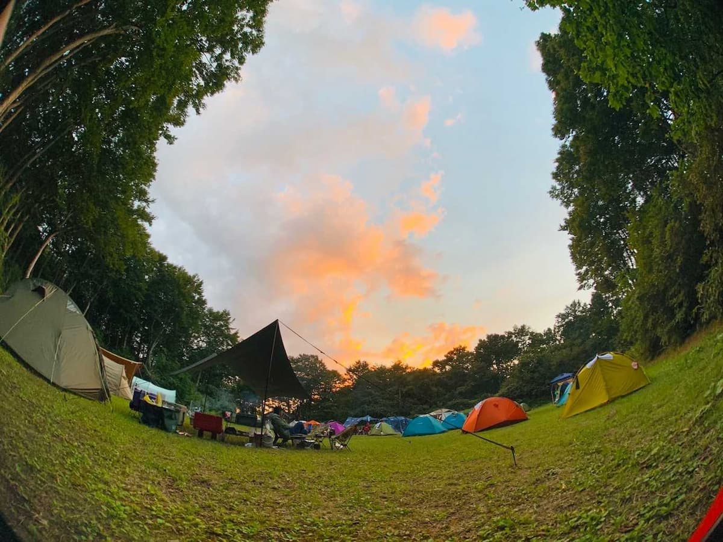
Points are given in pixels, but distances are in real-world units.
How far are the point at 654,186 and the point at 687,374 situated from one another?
11953mm

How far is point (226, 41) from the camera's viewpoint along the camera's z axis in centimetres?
1134

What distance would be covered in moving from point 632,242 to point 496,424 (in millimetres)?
9060

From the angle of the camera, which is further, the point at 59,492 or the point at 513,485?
the point at 513,485

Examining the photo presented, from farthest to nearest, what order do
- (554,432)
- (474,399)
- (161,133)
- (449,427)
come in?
1. (474,399)
2. (449,427)
3. (161,133)
4. (554,432)

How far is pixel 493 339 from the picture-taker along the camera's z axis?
59.8 m

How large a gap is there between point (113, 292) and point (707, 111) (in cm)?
3804

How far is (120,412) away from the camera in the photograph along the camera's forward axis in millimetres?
10266

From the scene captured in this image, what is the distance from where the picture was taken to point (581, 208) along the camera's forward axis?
19047mm

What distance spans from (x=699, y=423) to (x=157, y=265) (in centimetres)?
3990

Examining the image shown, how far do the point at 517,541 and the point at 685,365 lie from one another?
8.18m

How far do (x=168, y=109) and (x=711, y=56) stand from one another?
12.5 metres

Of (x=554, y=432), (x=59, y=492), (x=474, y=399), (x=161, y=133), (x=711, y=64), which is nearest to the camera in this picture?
(x=59, y=492)

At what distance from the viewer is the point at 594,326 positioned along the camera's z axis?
146 feet

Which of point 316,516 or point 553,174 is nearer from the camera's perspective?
point 316,516

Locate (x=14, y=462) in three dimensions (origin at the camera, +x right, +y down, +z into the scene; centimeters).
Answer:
(-309, 171, 327)

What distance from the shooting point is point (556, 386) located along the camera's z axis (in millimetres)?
35375

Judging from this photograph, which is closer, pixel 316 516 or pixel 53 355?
pixel 316 516

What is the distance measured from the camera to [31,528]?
8.21ft

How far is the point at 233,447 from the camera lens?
10.1m

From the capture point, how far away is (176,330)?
38.8 m

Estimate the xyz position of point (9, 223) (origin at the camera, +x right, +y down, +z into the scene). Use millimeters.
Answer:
(-13282, -1807, 13844)

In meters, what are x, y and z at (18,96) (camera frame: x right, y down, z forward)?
(-9.08, -4.63, 9.71)
